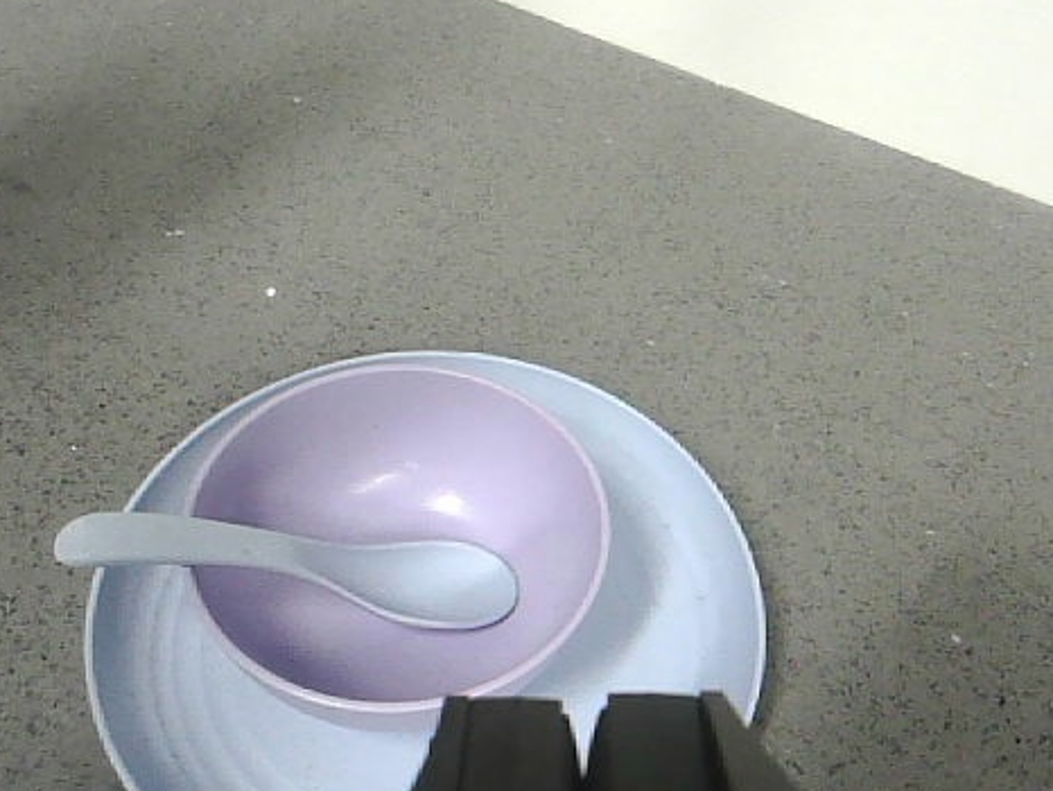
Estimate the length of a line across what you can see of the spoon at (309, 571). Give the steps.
Physical size ≈ 15.1 cm
Edges: (54, 548), (515, 591)
Size in the image = √((515 - 54)² + (591 - 548)²) = 463 px
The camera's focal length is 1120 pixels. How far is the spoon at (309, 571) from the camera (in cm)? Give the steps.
Depth = focal length · physical size / size in the image = 1120 · 15.1 / 463 = 36.5 cm
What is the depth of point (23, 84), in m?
0.57
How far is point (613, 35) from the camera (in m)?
0.66
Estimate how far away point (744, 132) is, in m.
0.62
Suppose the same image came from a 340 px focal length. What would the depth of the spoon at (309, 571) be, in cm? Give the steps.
Depth = focal length · physical size / size in the image = 340 · 15.1 / 463 = 11.1 cm
